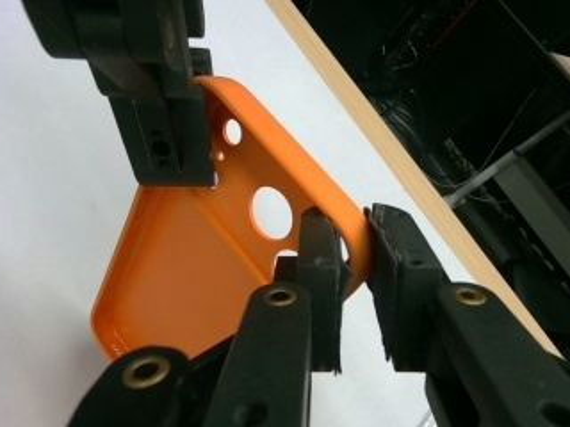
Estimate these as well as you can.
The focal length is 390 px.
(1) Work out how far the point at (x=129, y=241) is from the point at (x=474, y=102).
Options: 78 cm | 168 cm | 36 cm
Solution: 168 cm
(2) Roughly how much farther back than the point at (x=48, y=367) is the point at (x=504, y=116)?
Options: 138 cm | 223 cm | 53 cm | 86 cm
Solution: 138 cm
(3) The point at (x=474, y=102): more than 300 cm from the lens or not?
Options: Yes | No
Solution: No
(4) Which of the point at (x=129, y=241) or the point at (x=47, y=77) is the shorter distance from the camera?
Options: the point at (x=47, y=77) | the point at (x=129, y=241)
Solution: the point at (x=129, y=241)
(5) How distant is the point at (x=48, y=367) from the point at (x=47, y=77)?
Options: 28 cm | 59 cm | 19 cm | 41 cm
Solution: 19 cm
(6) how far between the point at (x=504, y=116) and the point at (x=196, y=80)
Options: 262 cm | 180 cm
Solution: 180 cm
